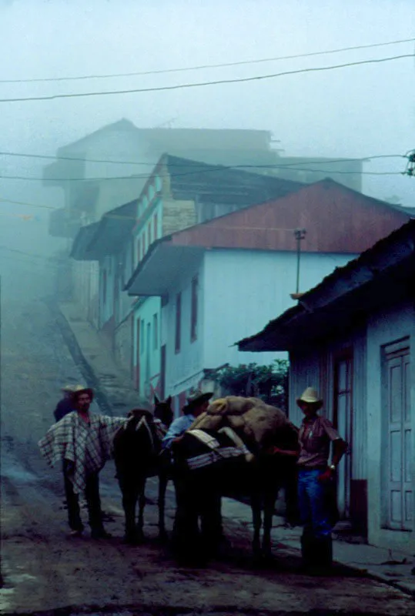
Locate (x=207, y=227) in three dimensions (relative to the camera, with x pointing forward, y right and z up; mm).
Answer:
(29219, 0, 2173)

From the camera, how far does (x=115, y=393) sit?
39594 mm

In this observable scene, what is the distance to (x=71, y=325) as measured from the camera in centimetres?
5494

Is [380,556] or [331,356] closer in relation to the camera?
[380,556]

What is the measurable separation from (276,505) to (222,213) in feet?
60.7

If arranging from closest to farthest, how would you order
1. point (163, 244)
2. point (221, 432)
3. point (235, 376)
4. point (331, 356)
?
point (221, 432) → point (331, 356) → point (235, 376) → point (163, 244)

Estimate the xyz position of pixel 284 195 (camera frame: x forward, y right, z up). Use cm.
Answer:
(3031, 216, 314)

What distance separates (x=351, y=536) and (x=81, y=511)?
13.6 ft

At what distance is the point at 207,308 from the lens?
2931 centimetres

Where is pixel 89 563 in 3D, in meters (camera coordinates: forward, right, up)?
(10.18, -1.11, -2.40)

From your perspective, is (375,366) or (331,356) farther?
(331,356)

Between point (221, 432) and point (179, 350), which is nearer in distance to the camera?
point (221, 432)

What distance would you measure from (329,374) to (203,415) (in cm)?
691

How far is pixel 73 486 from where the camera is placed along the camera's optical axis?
12766 millimetres

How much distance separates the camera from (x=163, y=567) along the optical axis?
985 cm

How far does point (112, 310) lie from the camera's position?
50469 mm

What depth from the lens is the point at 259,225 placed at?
29.6 meters

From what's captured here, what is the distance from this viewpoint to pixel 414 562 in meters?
11.6

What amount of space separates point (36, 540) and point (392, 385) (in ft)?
15.6

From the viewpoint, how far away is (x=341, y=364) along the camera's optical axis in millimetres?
16500

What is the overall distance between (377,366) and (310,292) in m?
1.28

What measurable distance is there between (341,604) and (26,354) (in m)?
39.1

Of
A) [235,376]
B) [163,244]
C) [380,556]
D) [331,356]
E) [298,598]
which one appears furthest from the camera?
[163,244]
